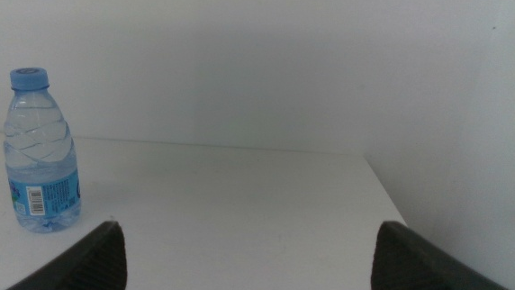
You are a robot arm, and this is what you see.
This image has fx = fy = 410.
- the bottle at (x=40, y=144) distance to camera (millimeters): 390
